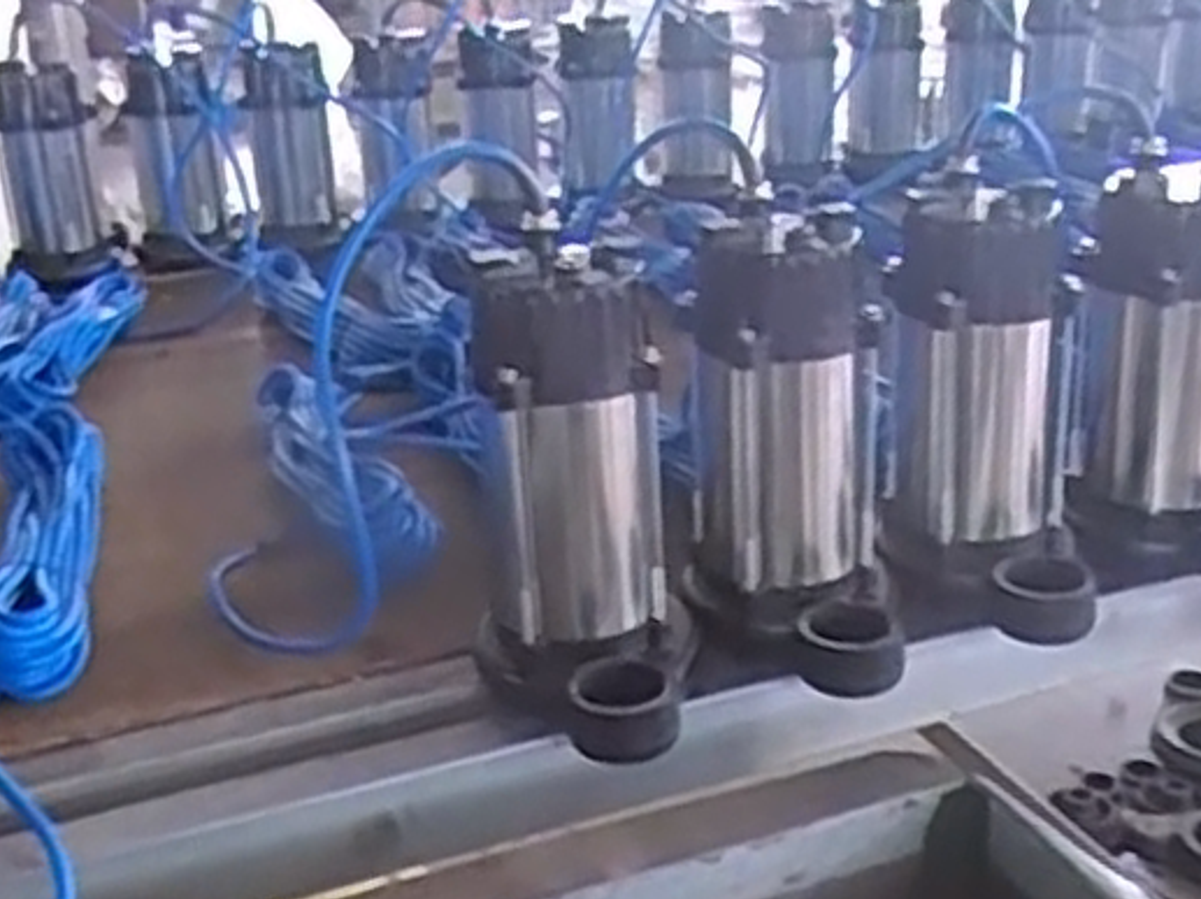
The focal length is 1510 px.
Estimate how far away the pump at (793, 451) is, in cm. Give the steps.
Opposite edges: (762, 213), (821, 692)
Real size ≈ 26.0 cm
Apparent size = √((821 - 762)² + (692 - 213)²) = 483 px
Distance from the camera = focal length · real size / apparent size = 1510 · 26.0 / 483 = 81.3 cm
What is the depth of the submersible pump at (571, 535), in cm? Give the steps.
Opposite edges: (584, 247), (590, 757)
Real size ≈ 25.9 cm
Apparent size = √((590 - 584)² + (757 - 247)²) = 510 px
Distance from the camera = focal length · real size / apparent size = 1510 · 25.9 / 510 = 76.7 cm
